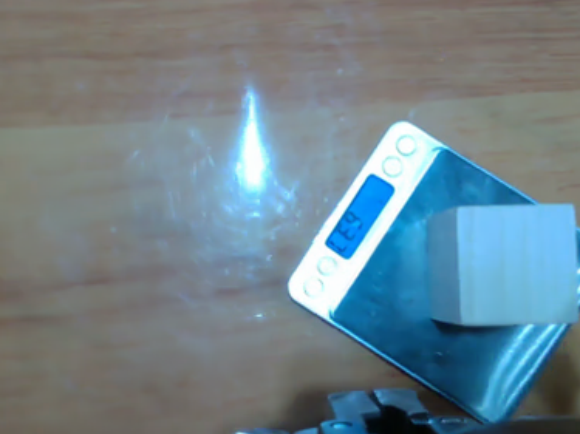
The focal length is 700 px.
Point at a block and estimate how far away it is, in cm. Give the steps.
Location: (500, 247)
Edge pixels: (430, 267), (575, 263)
Size in pixels = sqrt((575 - 430)^2 + (267 - 263)^2) = 145 px
Real size ≈ 6.2 cm
Depth = focal length * real size / size in pixels = 700 * 6.2 / 145 = 29.9 cm
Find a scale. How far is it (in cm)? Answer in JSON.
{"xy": [359, 280], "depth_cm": 34.3}
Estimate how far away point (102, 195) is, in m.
0.36
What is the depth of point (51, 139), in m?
0.36
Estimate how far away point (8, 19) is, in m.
0.36
